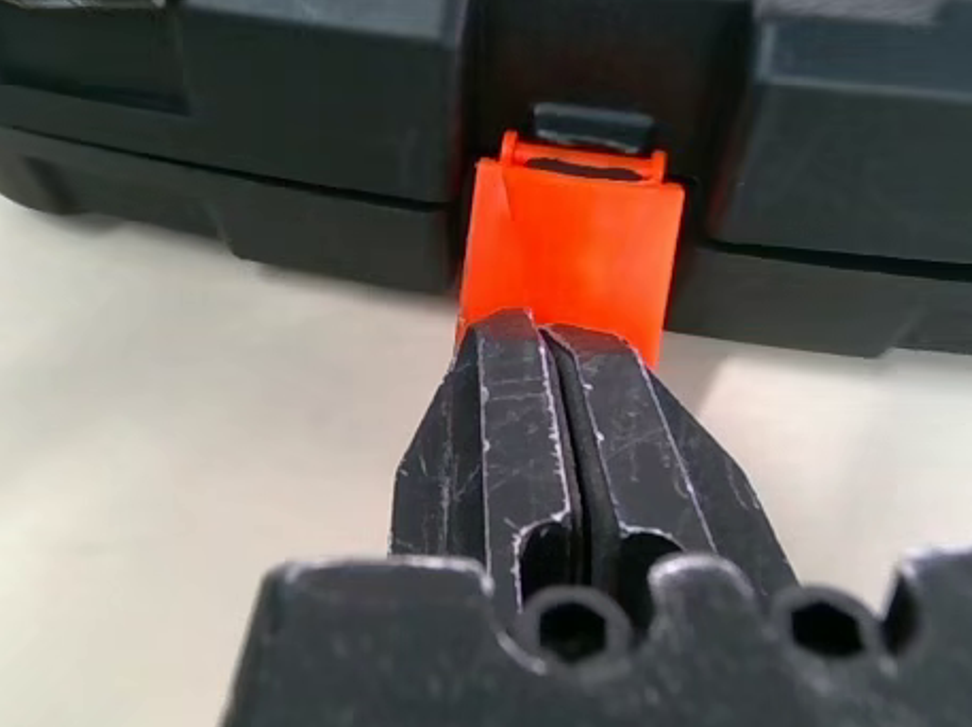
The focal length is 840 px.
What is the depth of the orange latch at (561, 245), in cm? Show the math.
Physical size ≈ 2.5 cm
Endpoints: (472, 234), (672, 260)
Size in the image = √((672 - 472)² + (260 - 234)²) = 202 px
Depth = focal length · physical size / size in the image = 840 · 2.5 / 202 = 10.4 cm
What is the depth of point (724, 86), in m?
0.109
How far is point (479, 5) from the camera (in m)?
0.109
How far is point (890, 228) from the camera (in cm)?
11.2
